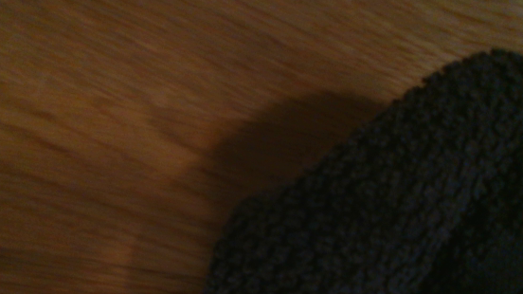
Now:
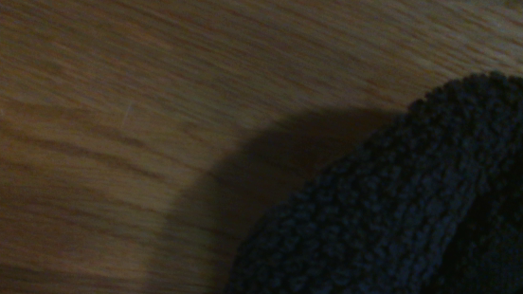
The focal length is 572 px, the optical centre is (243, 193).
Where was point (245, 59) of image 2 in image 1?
[165, 37]
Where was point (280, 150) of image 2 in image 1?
[192, 130]
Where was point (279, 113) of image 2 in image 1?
[194, 93]
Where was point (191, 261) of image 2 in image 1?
[89, 238]
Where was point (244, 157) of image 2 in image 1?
[154, 136]
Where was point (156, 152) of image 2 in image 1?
[66, 126]
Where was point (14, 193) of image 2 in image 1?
out of view
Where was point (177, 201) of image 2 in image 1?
[81, 176]
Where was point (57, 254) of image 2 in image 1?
out of view
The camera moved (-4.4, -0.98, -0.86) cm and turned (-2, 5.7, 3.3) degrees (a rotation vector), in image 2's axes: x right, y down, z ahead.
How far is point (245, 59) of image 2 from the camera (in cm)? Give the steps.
In image 1: (165, 37)
Lens distortion: small
Without the rotation = (165, 37) rotated by (2, -5.7, -3.3) degrees = (95, 19)
Shift in x = 95 - 245 = -150 px
Pixels from centre = 95 - 243 = -148 px
Depth = (focal length · move right - pixels from centre · move ahead) / shift = (572 · (-4.4) - (-148) · (-0.86)) / (-150) = (-2516.8 - 127.28) / (-150) = -2644.08 / (-150) = 17.6 cm
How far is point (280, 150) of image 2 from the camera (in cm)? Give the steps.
In image 1: (192, 130)
Lens distortion: small
Without the rotation = (192, 130) rotated by (2, -5.7, -3.3) degrees = (129, 113)
Shift in x = 129 - 280 = -151 px
Pixels from centre = 129 - 243 = -114 px
Depth = (focal length · move right - pixels from centre · move ahead) / shift = (572 · (-4.4) - (-114) · (-0.86)) / (-151) = (-2516.8 - 98.04) / (-151) = -2614.84 / (-151) = 17.3 cm
